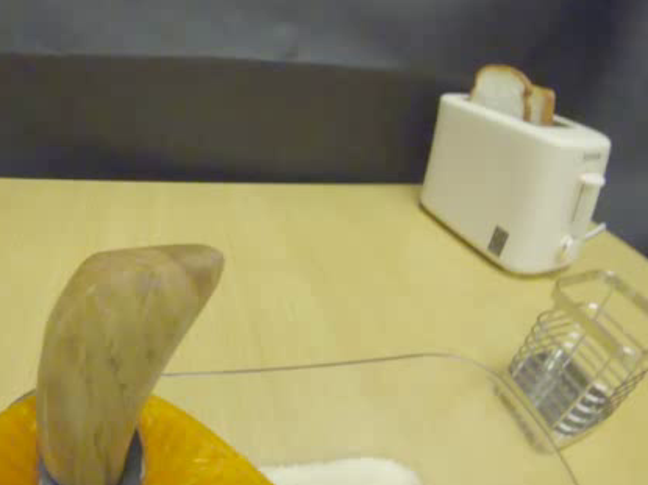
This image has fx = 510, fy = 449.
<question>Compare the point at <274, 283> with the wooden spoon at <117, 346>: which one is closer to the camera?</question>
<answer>wooden spoon at <117, 346></answer>
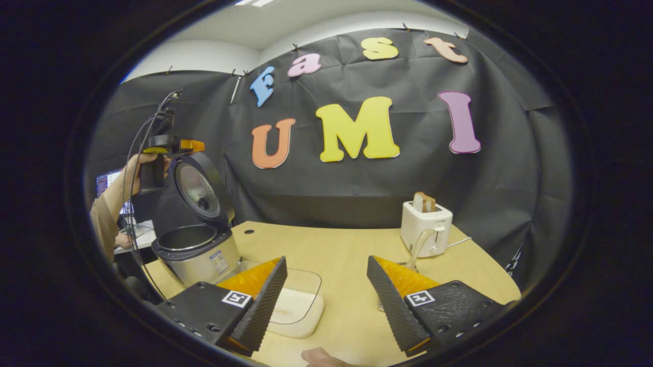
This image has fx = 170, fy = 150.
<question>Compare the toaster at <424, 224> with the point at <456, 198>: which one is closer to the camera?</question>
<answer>toaster at <424, 224></answer>
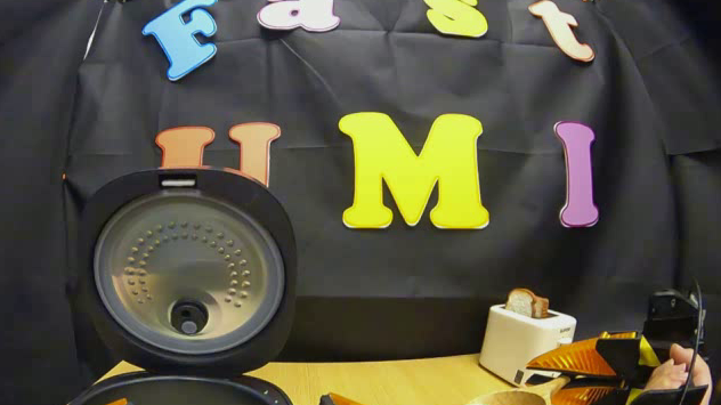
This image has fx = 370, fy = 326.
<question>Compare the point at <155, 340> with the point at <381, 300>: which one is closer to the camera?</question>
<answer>point at <155, 340></answer>
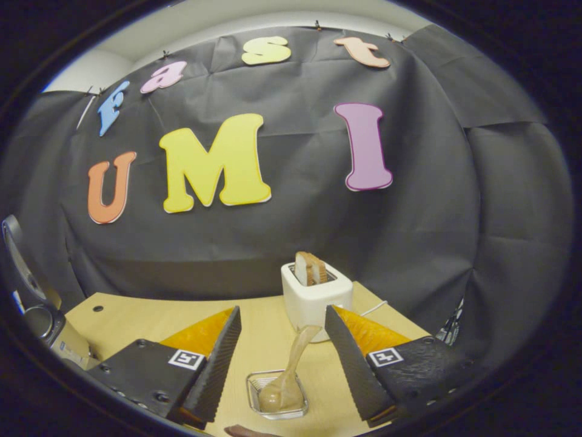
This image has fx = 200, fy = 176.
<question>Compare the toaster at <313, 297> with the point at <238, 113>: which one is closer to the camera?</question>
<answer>toaster at <313, 297></answer>
